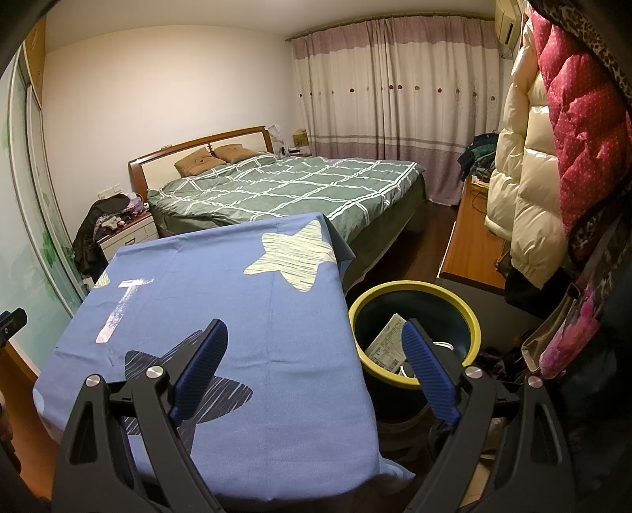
<question>what depth is the point at (x=360, y=435) at
[cm]</question>
<answer>About 18.8 cm</answer>
<question>Report the depth value at the tabletop near (x=221, y=284). [cm]</question>
<answer>About 42.4 cm</answer>
<question>how far away is the bin near (x=472, y=316) from the paper packet near (x=389, y=343)
[cm]</question>
<answer>About 16.4 cm</answer>
<question>Using depth, how far is the tabletop near (x=221, y=284) from the point at (x=281, y=219) (cm)?</question>
<answer>About 23.8 cm</answer>
<question>How far away from the viewer does the bin near (x=472, y=316) sit (cm)?</question>
<answer>About 34.8 cm</answer>
<question>How far does the point at (x=337, y=343) lie from the point of view of this shot (cm)?</question>
<answer>About 29.4 cm</answer>
<question>Find the depth of the point at (x=475, y=281). [cm]</question>
<answer>About 60.7 cm</answer>
<question>How far is the point at (x=337, y=343) from the point at (x=384, y=343) (cm)?</question>
<answer>About 17.4 cm</answer>
